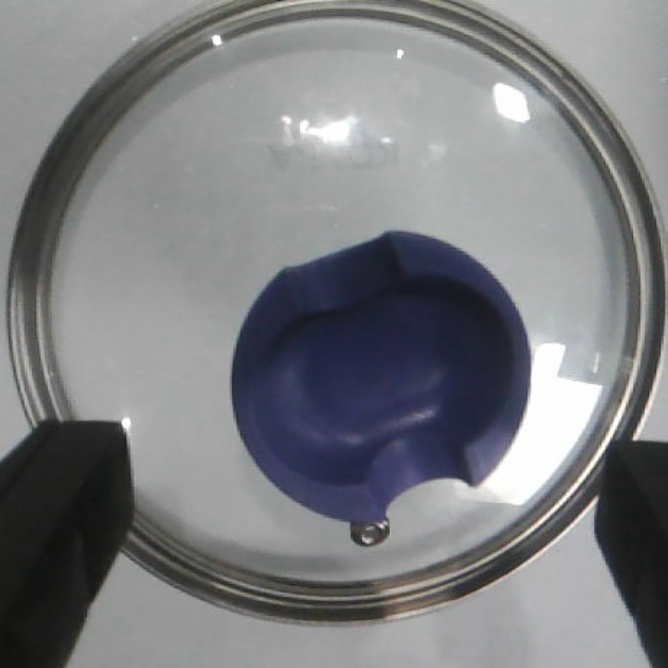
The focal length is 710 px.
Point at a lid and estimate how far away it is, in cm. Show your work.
Location: (265, 136)
Opposite edges: (9, 310), (662, 310)
Size in the image = 662 - 9 = 653 px
Physical size ~ 17.8 cm
Depth = focal length * physical size / size in the image = 710 * 17.8 / 653 = 19.4 cm
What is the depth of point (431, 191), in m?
0.197
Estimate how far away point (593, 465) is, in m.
0.212
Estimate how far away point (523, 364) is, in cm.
14.9
